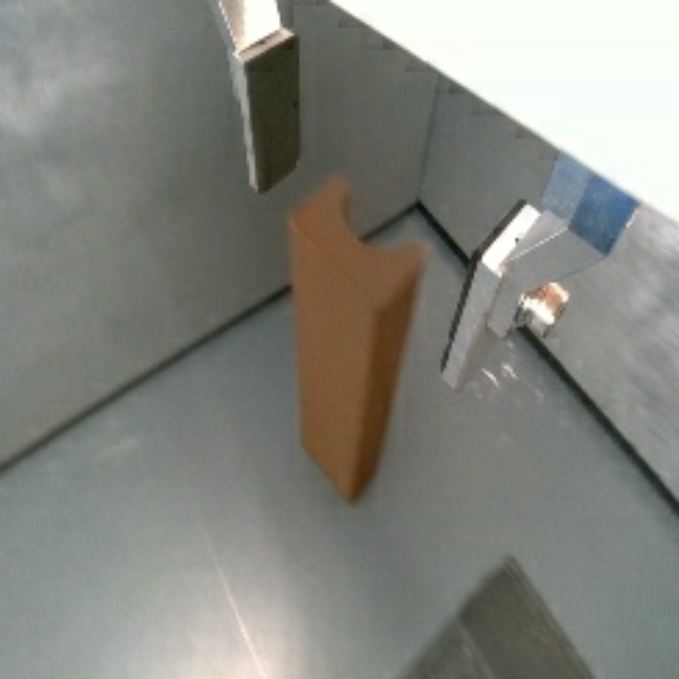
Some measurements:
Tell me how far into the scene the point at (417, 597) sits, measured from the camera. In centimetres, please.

25.0 centimetres

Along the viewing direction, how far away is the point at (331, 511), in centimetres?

26.9 centimetres

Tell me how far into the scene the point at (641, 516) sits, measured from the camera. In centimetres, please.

27.6 centimetres

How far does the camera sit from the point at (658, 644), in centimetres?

24.5 centimetres

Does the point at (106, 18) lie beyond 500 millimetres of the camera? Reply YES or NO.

NO

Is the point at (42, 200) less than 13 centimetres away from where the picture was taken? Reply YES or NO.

NO

